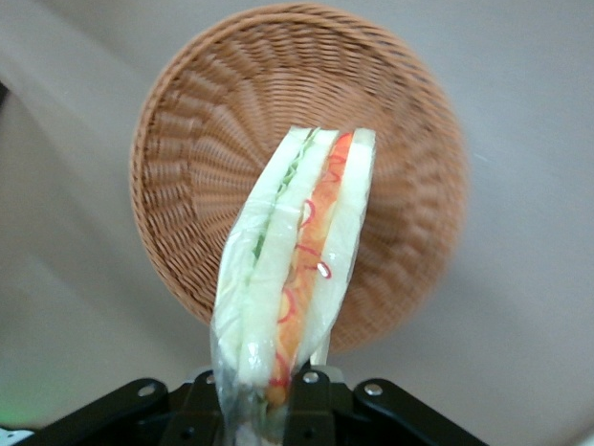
pixel column 103, row 29 vs pixel column 133, row 409 depth delta: 28.9 cm
more distant: pixel column 462, row 362 or the sandwich at column 297, row 272: pixel column 462, row 362
farther one between pixel column 48, row 55 and pixel column 517, row 136: pixel column 48, row 55
depth to pixel column 177, row 50: 37.2 cm
camera depth of pixel column 459, row 403: 35.9 cm
the sandwich at column 297, row 272 → pixel column 462, row 362 length: 28.0 cm
